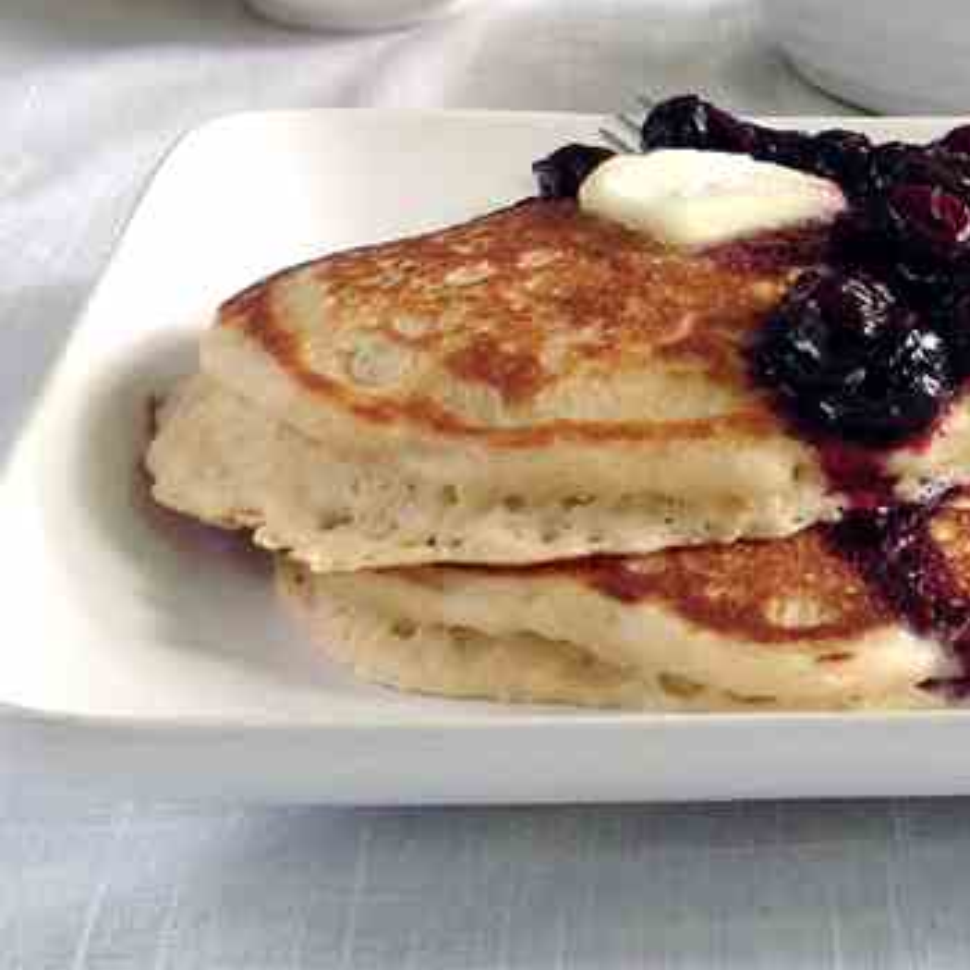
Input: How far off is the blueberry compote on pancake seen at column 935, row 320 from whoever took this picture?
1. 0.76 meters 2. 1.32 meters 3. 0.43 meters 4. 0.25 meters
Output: 3. 0.43 meters
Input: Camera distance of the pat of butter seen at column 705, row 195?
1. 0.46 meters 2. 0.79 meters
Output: 1. 0.46 meters
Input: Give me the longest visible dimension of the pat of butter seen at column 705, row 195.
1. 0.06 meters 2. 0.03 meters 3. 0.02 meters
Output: 2. 0.03 meters
